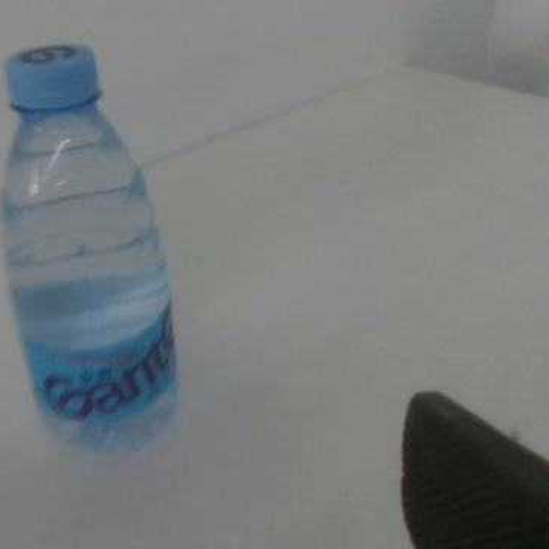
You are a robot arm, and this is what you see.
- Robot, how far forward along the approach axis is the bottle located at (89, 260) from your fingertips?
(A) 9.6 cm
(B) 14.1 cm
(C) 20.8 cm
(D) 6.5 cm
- (B)
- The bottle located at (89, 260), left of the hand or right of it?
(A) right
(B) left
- (B)
